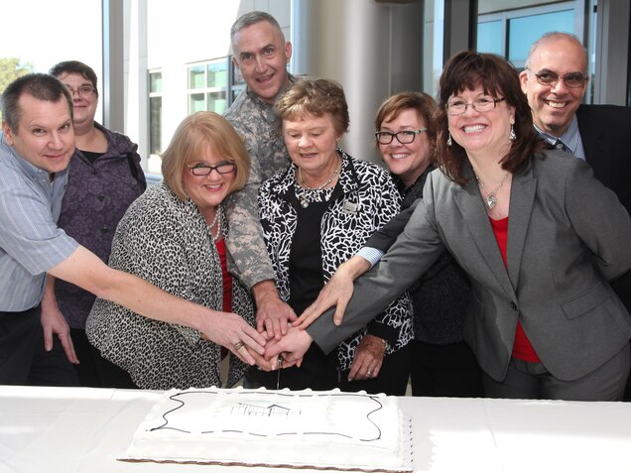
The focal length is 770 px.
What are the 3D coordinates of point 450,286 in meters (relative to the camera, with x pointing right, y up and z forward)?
(0.43, -0.16, 2.42)

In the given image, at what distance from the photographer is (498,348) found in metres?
2.07

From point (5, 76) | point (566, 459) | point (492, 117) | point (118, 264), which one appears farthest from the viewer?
point (5, 76)

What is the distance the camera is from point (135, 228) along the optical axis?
224 centimetres

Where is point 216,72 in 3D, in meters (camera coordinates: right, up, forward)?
(-1.19, 1.98, 9.25)

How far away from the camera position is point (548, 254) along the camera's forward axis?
6.36ft

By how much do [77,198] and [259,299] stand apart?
86 centimetres

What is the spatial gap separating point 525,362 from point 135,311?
1.10 meters

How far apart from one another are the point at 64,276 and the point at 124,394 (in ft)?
1.50

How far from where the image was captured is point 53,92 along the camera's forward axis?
2246mm

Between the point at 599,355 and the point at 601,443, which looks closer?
the point at 601,443

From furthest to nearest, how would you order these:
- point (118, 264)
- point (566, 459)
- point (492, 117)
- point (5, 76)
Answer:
point (5, 76) > point (118, 264) > point (492, 117) > point (566, 459)

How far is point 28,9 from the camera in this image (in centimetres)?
426

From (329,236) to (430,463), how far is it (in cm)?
97

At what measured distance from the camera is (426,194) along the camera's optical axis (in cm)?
222

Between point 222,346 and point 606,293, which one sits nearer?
point 606,293

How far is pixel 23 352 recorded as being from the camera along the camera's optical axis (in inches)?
92.8

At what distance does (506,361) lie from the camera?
81.2 inches

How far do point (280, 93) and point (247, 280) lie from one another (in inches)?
31.1

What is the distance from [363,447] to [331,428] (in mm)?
96

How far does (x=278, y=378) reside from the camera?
2376 mm

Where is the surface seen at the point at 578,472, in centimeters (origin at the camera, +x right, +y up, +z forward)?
(49, -44, 143)

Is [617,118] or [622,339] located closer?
[622,339]
